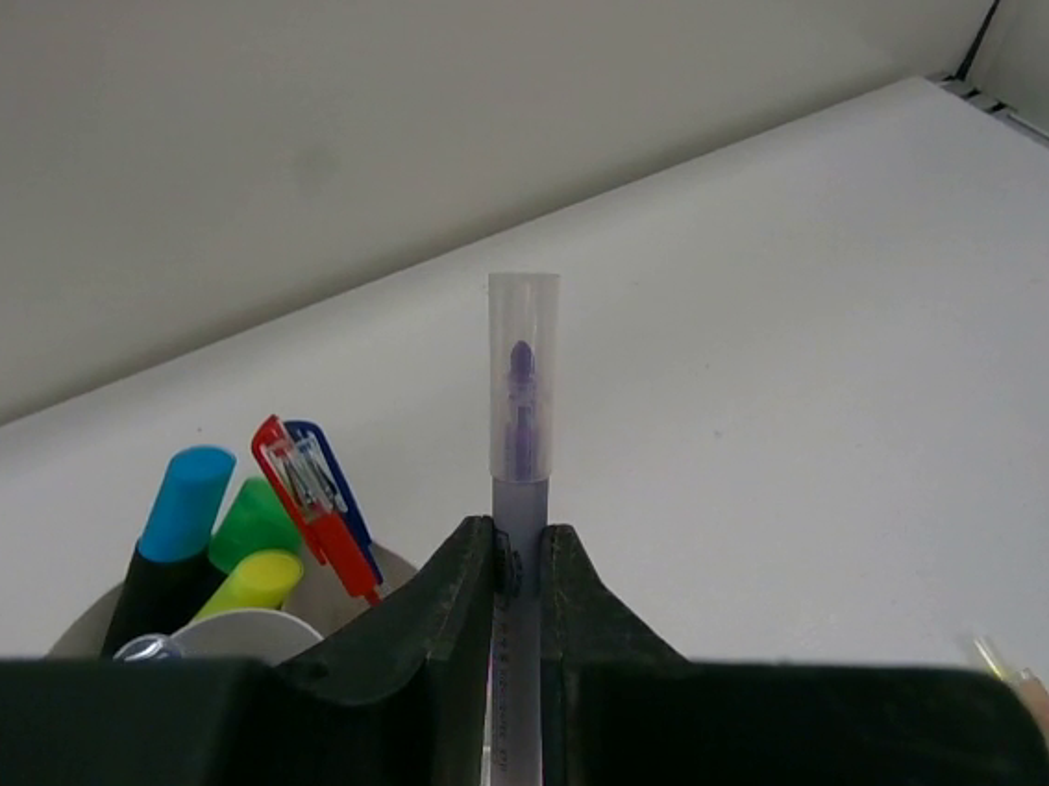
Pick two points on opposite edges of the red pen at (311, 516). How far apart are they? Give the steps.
Physical span ≈ 1.4 cm
Endpoints: (296, 526), (333, 503)
Span in pixels = √((333 - 296)² + (526 - 503)²) = 44 px
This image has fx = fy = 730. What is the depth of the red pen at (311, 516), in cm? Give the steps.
Distance = focal length · physical span / span in pixels = 730 · 1.4 / 44 = 23.2 cm
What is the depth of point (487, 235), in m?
0.515
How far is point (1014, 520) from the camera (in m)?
0.395
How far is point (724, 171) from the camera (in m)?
0.570
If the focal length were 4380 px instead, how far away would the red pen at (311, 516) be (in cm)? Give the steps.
Distance = focal length · physical span / span in pixels = 4380 · 1.4 / 44 = 139.4 cm
